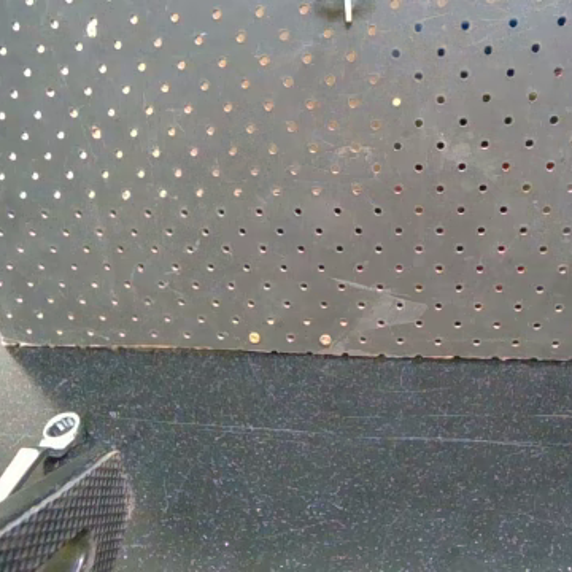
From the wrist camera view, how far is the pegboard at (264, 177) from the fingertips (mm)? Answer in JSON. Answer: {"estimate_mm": 262}
